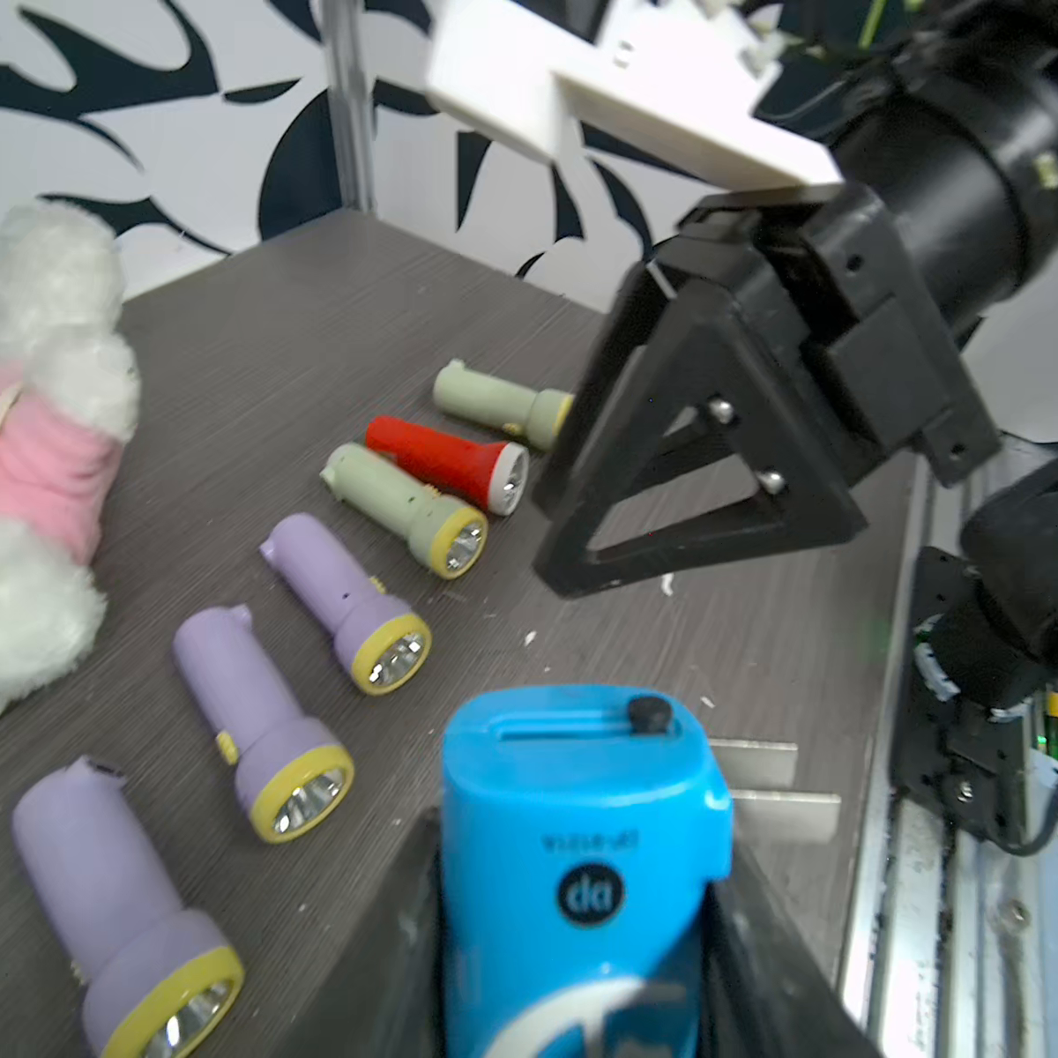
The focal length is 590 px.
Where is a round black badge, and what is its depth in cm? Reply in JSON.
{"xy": [588, 890], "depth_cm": 6.8}
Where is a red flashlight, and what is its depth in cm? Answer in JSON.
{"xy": [483, 472], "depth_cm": 40.9}
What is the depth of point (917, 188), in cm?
12.8
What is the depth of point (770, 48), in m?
0.13
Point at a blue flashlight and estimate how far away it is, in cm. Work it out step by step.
Location: (588, 806)
Opposite edges: (443, 871), (728, 871)
Size in the image = 728 - 443 = 285 px
Real size ~ 3.5 cm
Distance = focal length * real size / size in the image = 590 * 3.5 / 285 = 7.2 cm
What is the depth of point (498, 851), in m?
0.07
